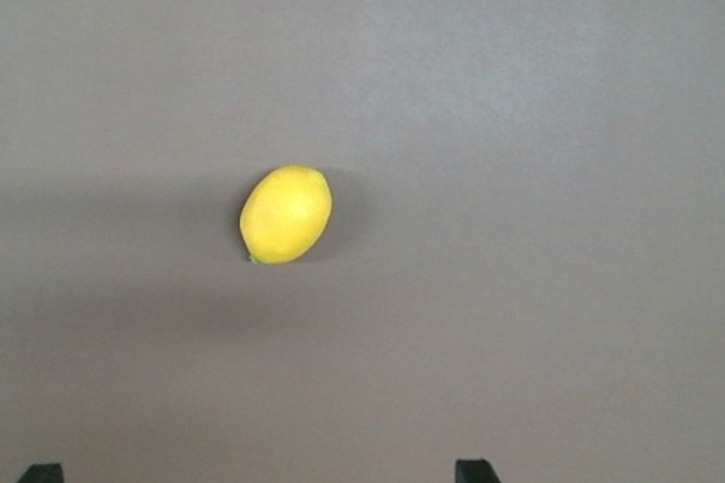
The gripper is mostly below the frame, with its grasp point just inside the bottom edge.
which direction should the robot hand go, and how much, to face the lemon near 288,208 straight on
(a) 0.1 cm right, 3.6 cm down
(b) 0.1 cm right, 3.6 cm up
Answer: b
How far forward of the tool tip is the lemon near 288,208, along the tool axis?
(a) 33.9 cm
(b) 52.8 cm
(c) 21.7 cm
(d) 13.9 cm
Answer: a
